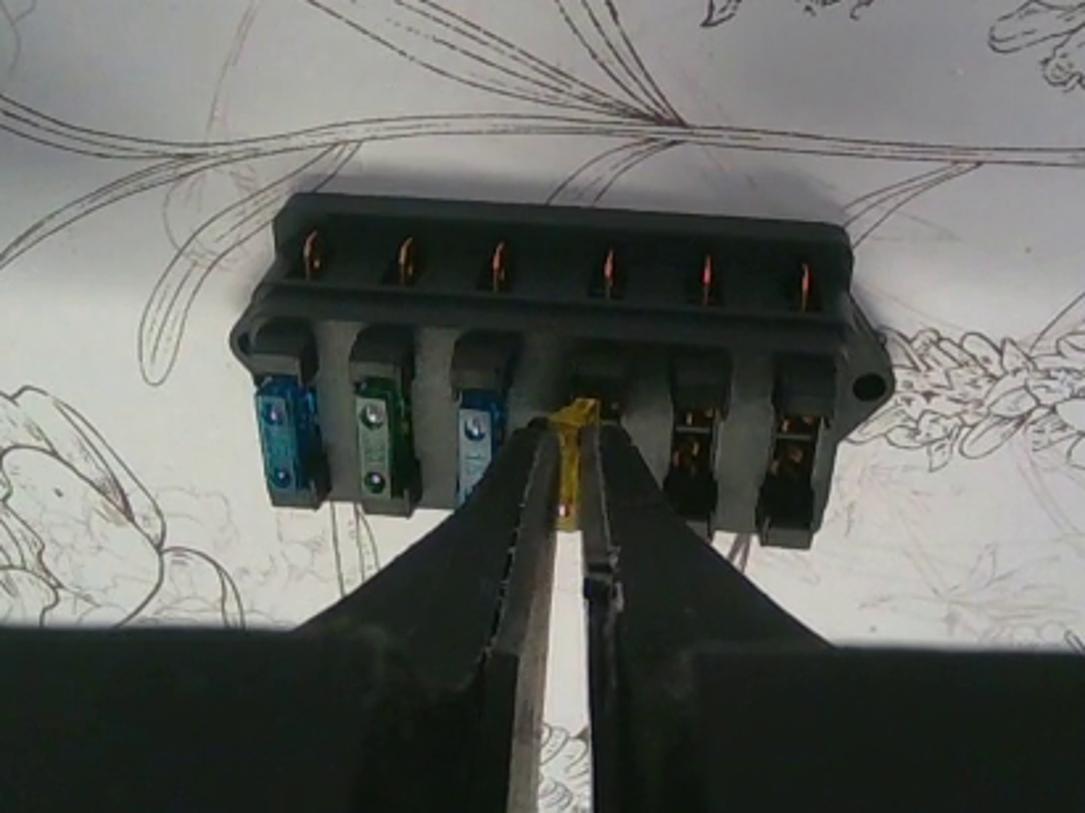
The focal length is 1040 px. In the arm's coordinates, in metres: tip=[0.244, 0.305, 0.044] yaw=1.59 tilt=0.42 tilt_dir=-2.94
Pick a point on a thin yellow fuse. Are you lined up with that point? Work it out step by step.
Thin yellow fuse: at (566, 423)
Where the gripper would land: (547, 409)
Gap right in the image ≈ 0.004 m
Gap up in the image ≈ 0.004 m
Image right, in the arm's axes = (cos(yaw), sin(yaw)) = (cos(1.59), sin(1.59)) = (-0.019, 1.000)
Image up, in the arm's axes = (-sin(yaw), cos(yaw)) = (-1.000, -0.019)
Move = gap right × image right + gap up × image up = 0.004 × (-0.019, 1.000) + 0.004 × (-1.000, -0.019) = (-0.004, 0.004) m
New position = tip + move = (0.244, 0.305) + (-0.004, 0.004) = (0.240, 0.309) m
Length of the move = √((-0.004)² + 0.004²) = 0.006 m
Lined up (within 0.02 m)? 0.006 < 0.02, so yes
